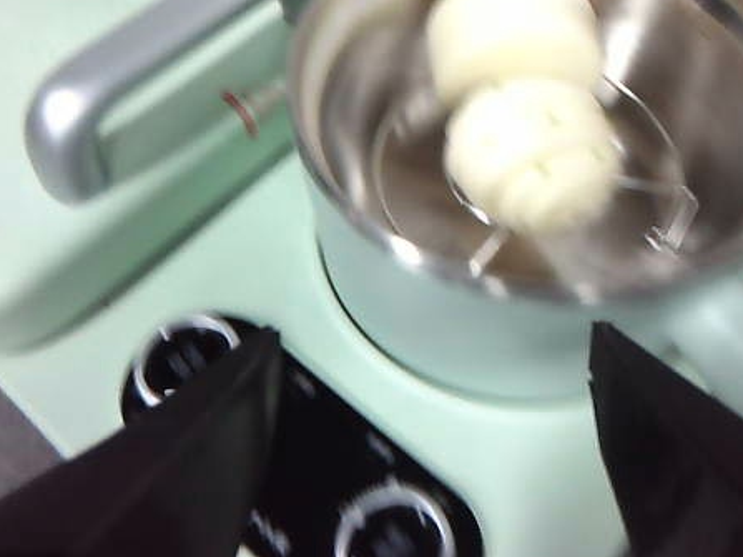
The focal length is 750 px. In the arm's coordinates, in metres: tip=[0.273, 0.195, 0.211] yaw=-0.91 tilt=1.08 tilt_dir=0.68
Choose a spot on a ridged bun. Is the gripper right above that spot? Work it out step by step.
Ridged bun: pixel (536, 150)
Going straight down, the gripper lands at: (446, 537)
Error right in the image ≈ 0.028 m
Error up in the image ≈ 0.092 m
Image right, in the arm's axes = (cos(yaw), sin(yaw)) = (cos(-0.91), sin(-0.91)) = (0.614, -0.790)
Image up, in the arm's axes = (-sin(yaw), cos(yaw)) = (0.790, 0.614)
Move = error right * image right + error up * image up = 0.028 * (0.614, -0.790) + 0.092 * (0.790, 0.614) = (0.090, 0.034) m
New position = tip + move = (0.273, 0.195) + (0.090, 0.034) = (0.363, 0.229) m
Distance to move = sqrt(0.090^2 + 0.034^2) = 0.096 m
Lined up (within 0.02 m)? 0.096 >= 0.02, so no
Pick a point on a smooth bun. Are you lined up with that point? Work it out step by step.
Smooth bun: pixel (514, 27)
Going straight down, the gripper lands at: (446, 537)
Error right in the image ≈ 0.025 m
Error up in the image ≈ 0.141 m
Image right, in the arm's axes = (cos(yaw), sin(yaw)) = (cos(-0.91), sin(-0.91)) = (0.614, -0.790)
Image up, in the arm's axes = (-sin(yaw), cos(yaw)) = (0.790, 0.614)
Move = error right * image right + error up * image up = 0.025 * (0.614, -0.790) + 0.141 * (0.790, 0.614) = (0.127, 0.067) m
New position = tip + move = (0.273, 0.195) + (0.127, 0.067) = (0.400, 0.262) m
Distance to move = sqrt(0.127^2 + 0.067^2) = 0.144 m
Lined up (within 0.02 m)? 0.144 >= 0.02, so no
